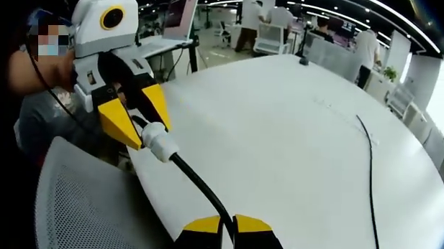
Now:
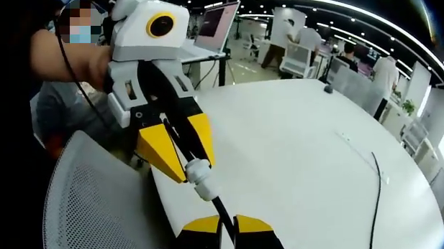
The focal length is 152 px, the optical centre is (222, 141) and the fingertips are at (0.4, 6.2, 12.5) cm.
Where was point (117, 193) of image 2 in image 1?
[104, 193]
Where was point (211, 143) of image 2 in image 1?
[165, 109]
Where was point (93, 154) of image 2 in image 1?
[75, 157]
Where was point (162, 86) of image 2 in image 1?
[120, 69]
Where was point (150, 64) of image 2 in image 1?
[109, 53]
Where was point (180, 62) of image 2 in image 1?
[138, 47]
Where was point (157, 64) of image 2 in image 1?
[115, 52]
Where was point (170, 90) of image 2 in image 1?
[126, 71]
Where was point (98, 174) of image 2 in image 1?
[83, 176]
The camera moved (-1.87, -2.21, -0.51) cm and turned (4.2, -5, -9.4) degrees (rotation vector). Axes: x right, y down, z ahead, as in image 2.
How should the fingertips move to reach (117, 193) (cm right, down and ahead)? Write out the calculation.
Match in image 1: (104, 193)
Lens distortion: too large to triangulate
Depth by eye ≈ 20.8 cm
Right of the camera ≈ -18.2 cm
Down from the camera ≈ 9.0 cm
Offset = (right, down, depth) - fingertips = (-18.2, 9.0, 20.8) - (0.4, 6.2, 12.5) = (-18.6, 2.8, 8.3) cm
Would the fingertips close on that exact spot? no
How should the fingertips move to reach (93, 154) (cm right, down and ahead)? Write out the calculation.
Match in image 1: (75, 157)
Lens distortion: too large to triangulate
Depth by eye ≈ 19.4 cm
Right of the camera ≈ -22.3 cm
Down from the camera ≈ 2.2 cm
Offset = (right, down, depth) - fingertips = (-22.3, 2.2, 19.4) - (0.4, 6.2, 12.5) = (-22.7, -4.0, 6.9) cm
Would the fingertips close on that exact spot? no
